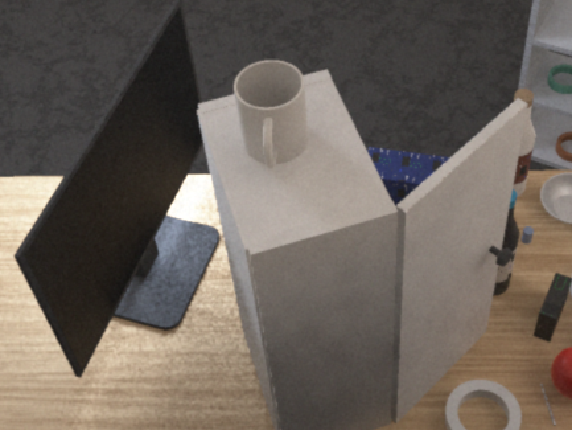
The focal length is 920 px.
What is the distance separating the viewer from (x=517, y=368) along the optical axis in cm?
145.4

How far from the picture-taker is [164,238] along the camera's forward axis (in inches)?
64.80

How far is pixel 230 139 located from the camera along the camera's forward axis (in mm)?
1080

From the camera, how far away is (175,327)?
1539 mm

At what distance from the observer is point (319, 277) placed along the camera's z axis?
104.8 cm

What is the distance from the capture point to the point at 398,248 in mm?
1060

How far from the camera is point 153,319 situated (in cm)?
154.5

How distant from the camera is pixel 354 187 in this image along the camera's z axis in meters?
1.023

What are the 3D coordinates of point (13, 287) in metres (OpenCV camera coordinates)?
(-0.475, 0.127, 1.617)

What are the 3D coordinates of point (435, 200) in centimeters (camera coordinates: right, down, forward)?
(16.8, -1.6, 103.8)

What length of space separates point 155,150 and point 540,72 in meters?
1.519

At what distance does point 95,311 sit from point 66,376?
0.526ft
